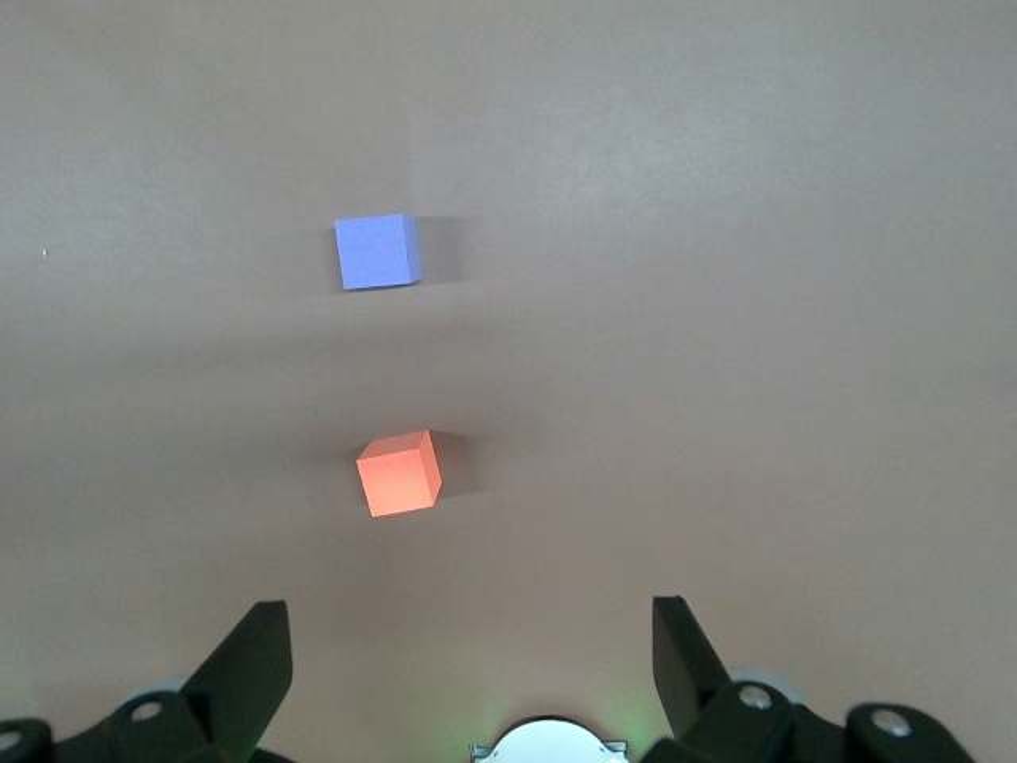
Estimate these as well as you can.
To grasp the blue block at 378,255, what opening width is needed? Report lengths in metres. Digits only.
0.068

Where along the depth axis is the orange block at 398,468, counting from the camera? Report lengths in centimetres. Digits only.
58.7

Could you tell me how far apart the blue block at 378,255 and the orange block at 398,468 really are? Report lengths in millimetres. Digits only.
199

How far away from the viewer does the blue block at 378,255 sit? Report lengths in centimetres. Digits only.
53.3

